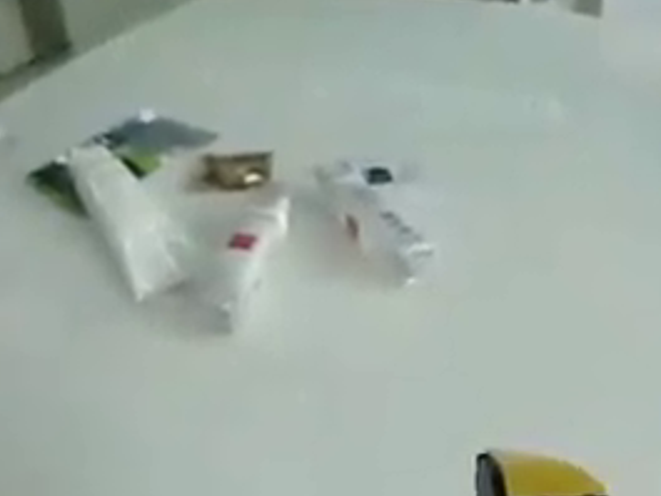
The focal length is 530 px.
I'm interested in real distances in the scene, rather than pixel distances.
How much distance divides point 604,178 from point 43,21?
3756 mm

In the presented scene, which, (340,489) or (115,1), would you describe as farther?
(115,1)

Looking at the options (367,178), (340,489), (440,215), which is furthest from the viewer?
(367,178)

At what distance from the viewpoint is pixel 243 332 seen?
292 millimetres

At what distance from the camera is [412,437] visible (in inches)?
9.37

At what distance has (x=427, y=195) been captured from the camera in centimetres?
40.1

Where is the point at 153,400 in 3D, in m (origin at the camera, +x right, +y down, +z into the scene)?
(-0.088, 0.079, 0.252)

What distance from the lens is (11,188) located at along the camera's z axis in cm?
43.1

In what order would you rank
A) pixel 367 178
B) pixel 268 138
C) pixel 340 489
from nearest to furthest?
pixel 340 489, pixel 367 178, pixel 268 138

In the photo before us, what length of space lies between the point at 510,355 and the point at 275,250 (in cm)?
16.6

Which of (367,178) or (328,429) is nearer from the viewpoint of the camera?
(328,429)

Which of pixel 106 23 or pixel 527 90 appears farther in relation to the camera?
pixel 106 23

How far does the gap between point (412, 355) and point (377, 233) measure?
3.24 inches

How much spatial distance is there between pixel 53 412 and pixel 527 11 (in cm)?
104.8

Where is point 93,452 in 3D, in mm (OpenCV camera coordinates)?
(-110, 101, 224)

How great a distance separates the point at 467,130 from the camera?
49.3cm

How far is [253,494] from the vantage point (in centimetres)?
21.3

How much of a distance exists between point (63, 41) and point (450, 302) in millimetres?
3741

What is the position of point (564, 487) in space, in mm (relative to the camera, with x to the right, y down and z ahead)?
(50, 47, 92)

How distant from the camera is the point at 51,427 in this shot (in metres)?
0.23

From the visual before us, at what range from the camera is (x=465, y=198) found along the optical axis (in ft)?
1.30

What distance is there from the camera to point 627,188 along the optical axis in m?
0.41

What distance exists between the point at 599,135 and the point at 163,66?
57.3 cm
